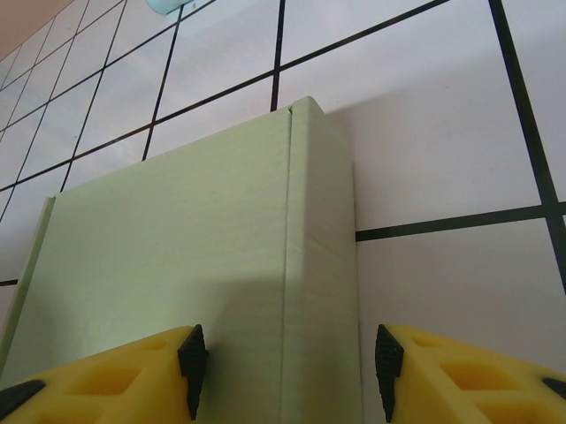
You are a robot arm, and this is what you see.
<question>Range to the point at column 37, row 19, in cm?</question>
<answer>That's 55.0 centimeters.</answer>
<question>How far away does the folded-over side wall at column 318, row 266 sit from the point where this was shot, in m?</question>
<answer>Roughly 0.102 meters.</answer>
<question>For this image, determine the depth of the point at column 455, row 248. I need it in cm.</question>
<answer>The point at column 455, row 248 sits about 10.8 centimeters away.</answer>
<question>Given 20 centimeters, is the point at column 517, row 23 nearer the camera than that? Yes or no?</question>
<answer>Yes</answer>
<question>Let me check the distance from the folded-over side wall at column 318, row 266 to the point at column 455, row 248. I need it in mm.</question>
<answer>Close to 44 millimeters.</answer>
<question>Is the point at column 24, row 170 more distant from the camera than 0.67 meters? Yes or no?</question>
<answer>No</answer>
